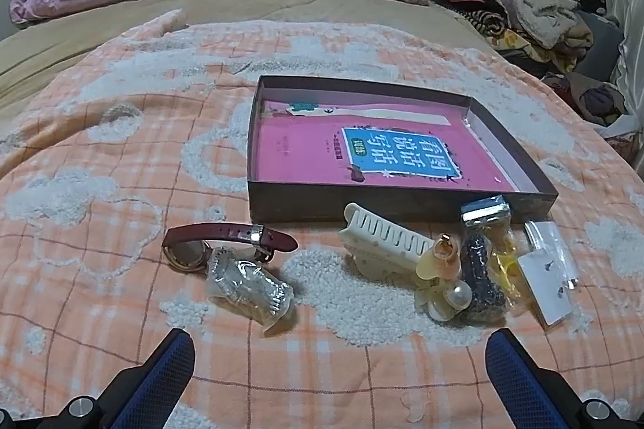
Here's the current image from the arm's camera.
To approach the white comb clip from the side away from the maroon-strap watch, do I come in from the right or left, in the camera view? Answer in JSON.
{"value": "right"}
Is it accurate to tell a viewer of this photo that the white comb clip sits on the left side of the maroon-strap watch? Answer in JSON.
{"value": "no"}
